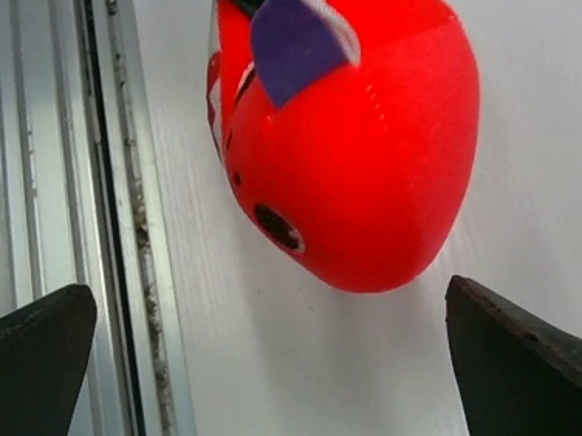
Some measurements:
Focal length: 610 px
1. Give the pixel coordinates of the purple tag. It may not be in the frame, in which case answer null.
(301, 45)
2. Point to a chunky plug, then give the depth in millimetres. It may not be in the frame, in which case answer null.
null
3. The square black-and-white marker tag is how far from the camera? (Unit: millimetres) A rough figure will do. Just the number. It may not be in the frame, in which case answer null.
null
